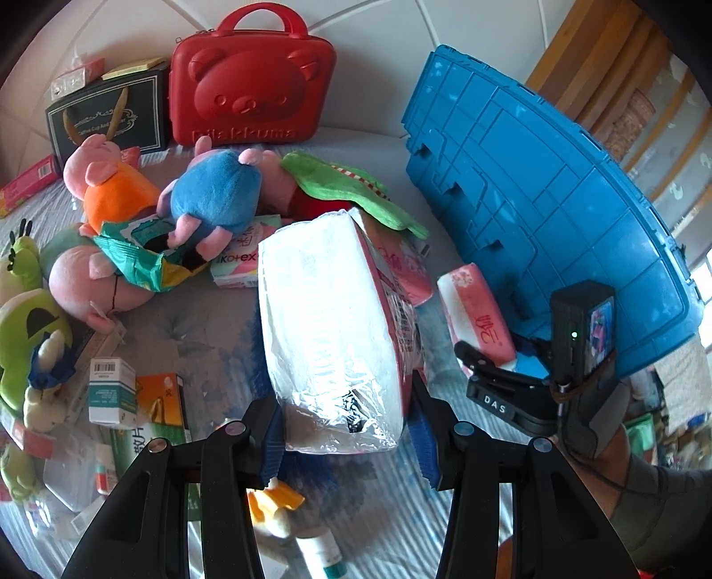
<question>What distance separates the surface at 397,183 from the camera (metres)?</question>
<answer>0.525 metres</answer>
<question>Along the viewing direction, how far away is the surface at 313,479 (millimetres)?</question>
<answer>226 millimetres</answer>
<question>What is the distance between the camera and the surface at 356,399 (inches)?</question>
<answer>3.3 inches</answer>
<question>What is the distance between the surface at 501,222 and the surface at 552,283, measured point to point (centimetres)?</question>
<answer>10.7 centimetres</answer>
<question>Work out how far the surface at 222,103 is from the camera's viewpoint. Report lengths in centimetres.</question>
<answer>32.9 centimetres</answer>
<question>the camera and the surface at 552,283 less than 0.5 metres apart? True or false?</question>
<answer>True</answer>
